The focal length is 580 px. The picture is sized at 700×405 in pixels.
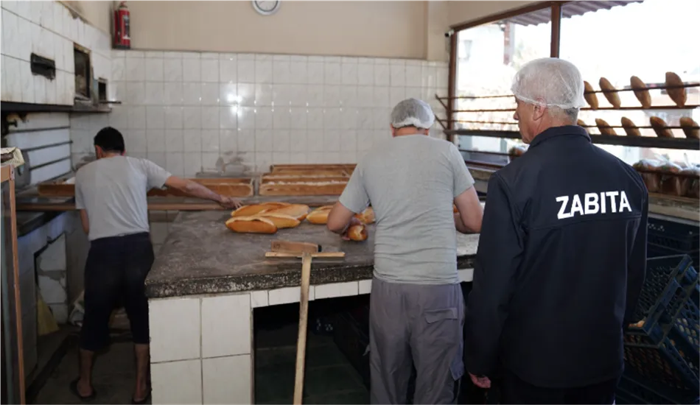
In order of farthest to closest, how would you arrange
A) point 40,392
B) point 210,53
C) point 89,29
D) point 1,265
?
point 210,53 → point 89,29 → point 40,392 → point 1,265

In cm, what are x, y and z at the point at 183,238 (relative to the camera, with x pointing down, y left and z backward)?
(17, 82, -283)

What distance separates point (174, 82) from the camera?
17.6ft

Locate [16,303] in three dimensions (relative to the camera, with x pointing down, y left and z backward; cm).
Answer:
(37, 124, -215)

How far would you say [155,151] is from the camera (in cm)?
543

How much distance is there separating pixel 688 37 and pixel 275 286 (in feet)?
9.76

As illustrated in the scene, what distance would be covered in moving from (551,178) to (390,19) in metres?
4.64

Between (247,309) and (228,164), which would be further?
(228,164)

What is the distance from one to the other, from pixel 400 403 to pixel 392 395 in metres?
0.06

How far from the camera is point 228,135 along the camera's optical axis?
5562 mm

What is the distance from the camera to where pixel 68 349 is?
3.99 metres

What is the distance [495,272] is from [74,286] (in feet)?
12.8

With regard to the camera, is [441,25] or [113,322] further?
[441,25]

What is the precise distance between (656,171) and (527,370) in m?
2.36

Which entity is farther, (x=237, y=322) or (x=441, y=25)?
(x=441, y=25)

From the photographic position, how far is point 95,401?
10.9ft

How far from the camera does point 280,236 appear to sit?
2924 mm

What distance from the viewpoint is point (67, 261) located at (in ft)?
14.3

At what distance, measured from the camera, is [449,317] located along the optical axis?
2.33 meters

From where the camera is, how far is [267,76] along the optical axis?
5.59 m

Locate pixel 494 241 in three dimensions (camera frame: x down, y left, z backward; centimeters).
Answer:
(11, -42, -169)

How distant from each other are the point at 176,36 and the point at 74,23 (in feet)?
4.71

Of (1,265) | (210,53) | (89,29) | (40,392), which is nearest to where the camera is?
(1,265)
